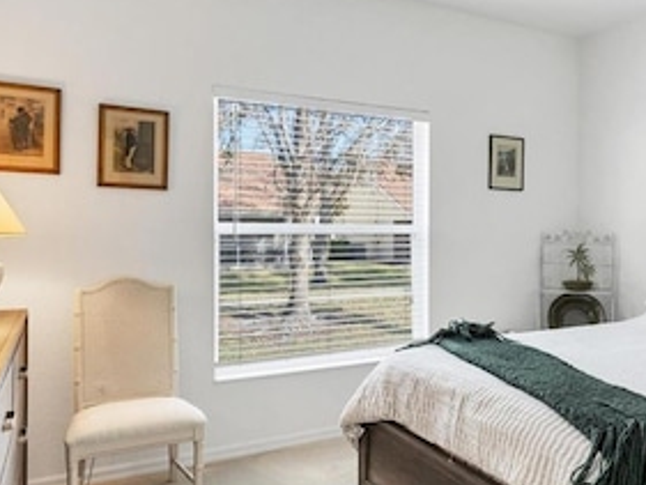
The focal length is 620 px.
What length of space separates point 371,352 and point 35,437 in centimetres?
179

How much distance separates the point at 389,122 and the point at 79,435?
2.43 meters

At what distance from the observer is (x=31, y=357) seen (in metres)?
3.28

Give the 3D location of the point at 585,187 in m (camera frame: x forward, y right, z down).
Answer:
(4.47, 2.01, -0.43)

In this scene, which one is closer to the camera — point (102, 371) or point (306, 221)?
point (102, 371)

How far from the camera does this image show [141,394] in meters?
3.17

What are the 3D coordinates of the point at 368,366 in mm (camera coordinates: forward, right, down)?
(3904, 314, 767)

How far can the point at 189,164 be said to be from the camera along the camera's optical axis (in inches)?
140

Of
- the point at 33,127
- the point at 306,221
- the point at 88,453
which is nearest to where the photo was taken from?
the point at 88,453

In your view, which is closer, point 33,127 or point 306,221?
point 33,127

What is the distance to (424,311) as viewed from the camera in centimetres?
411

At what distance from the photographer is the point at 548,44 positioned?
14.5 feet

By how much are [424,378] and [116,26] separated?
92.6 inches

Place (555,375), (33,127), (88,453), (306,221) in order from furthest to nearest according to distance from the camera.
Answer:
(306,221), (33,127), (88,453), (555,375)

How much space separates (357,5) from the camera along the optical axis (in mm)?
3828

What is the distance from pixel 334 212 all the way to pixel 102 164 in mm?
1280

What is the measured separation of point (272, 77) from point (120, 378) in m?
1.77

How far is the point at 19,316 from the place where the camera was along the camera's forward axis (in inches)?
109

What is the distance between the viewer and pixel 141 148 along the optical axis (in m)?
3.44

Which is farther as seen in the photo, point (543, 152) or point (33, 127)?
point (543, 152)

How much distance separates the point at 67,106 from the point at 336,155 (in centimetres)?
142

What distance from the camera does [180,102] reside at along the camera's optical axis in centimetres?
351

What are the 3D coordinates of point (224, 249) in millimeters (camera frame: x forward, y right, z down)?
(3695, -512, 35)
